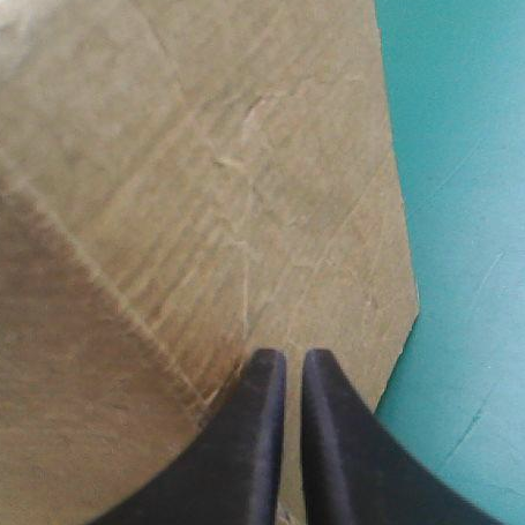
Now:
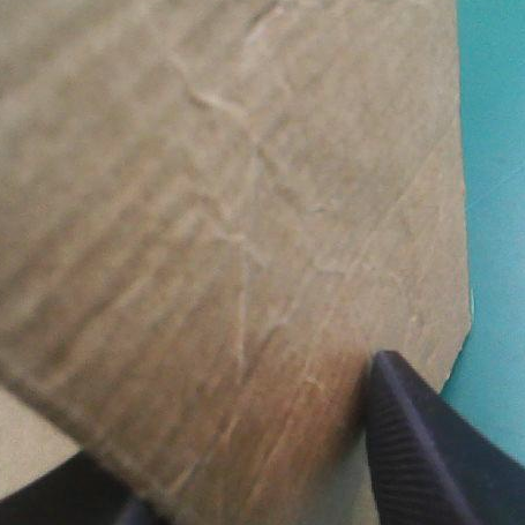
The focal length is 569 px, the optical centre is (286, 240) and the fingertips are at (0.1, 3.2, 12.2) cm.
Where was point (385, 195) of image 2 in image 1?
[340, 211]
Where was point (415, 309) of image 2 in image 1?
[370, 296]
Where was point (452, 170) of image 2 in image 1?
[391, 189]
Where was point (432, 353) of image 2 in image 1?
[385, 331]
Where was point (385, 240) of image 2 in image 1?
[342, 243]
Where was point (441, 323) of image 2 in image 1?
[391, 307]
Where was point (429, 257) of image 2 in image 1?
[378, 255]
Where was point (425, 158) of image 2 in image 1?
[368, 182]
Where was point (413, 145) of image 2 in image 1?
[358, 174]
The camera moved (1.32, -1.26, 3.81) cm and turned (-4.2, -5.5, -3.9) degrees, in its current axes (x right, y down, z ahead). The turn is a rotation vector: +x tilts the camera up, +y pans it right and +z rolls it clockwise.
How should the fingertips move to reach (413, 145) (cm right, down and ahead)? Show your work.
Match in image 1: (358, 174)
Lens distortion: small
Corrected for the turn = (358, 174) rotated by (4.2, 5.5, 3.9) degrees = (421, 137)
Parallax in x = 421 - 413 = 8 px, too small to triangulate
Estimated depth ≈ 11.8 cm
Right of the camera = (x - centre x) * depth / focal length = (413 - 286) * 11.8 / 569 = 2.6 cm
Down from the camera = (y - centre y) * depth / focal length = (145 - 240) * 11.8 / 569 = -2.0 cm
Offset = (right, down, depth) - fingertips = (2.6, -2.0, 11.8) - (0.1, 3.2, 12.2) = (2.5, -5.2, -0.4) cm
Between the fingers? no
